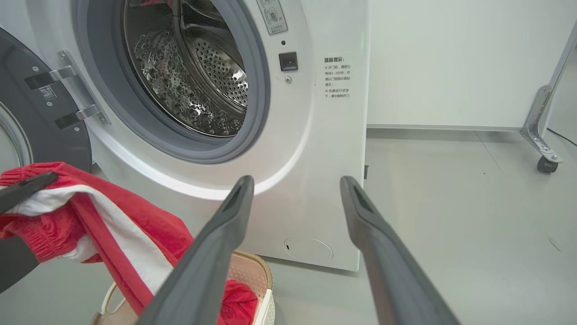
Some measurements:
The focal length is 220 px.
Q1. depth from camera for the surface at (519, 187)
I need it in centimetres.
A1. 61.8 cm

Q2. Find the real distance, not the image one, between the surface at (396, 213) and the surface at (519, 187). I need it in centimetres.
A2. 38.4 cm

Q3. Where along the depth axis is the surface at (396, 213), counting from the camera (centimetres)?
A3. 60.9 cm

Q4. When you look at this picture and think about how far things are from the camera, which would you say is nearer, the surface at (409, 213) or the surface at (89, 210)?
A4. the surface at (89, 210)

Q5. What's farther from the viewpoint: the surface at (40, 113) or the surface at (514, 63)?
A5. the surface at (514, 63)

